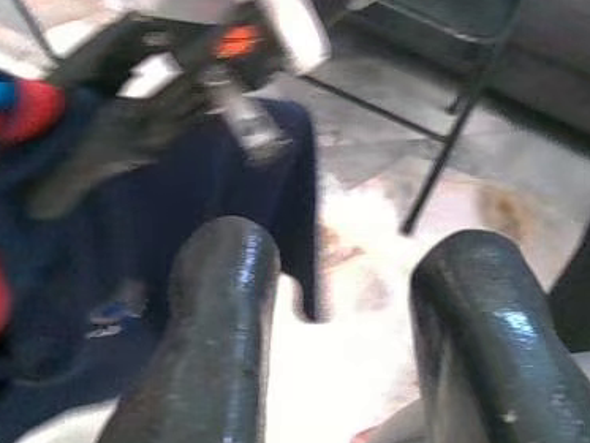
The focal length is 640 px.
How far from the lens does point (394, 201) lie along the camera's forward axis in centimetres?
119.9

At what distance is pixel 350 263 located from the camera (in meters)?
1.08

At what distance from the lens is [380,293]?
105.6 cm

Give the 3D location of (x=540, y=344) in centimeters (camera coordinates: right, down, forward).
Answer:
(2.8, 1.4, 7.2)

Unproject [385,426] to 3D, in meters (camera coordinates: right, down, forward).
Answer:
(0.063, 0.144, 0.438)

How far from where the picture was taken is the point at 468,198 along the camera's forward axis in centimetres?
125.8

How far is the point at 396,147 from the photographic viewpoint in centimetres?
129.8

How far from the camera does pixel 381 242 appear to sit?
1.12m

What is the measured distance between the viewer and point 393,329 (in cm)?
101.8

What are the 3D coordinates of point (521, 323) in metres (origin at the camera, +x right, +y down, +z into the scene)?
(0.027, 0.012, 0.076)

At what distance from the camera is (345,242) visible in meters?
1.10

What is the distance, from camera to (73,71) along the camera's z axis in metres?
0.25
